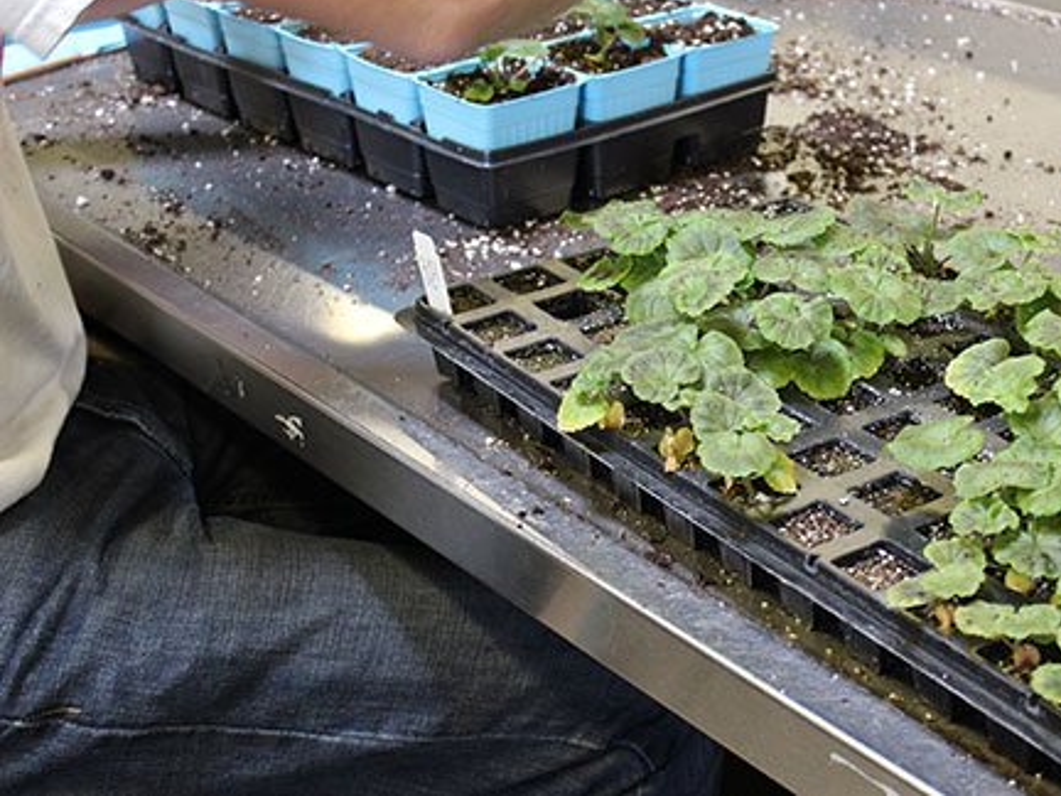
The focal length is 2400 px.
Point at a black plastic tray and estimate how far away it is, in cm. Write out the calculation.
Pixel: (453, 163)
Edge pixels: (138, 74), (752, 148)
Size in pixels = √((752 − 138)² + (148 − 74)²) = 618 px
Physical size ≈ 49.7 cm
Distance = focal length × physical size / size in pixels = 2400 × 49.7 / 618 = 193.0 cm
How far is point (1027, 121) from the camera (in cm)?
209.2
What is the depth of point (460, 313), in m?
1.612
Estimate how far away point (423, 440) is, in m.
1.563
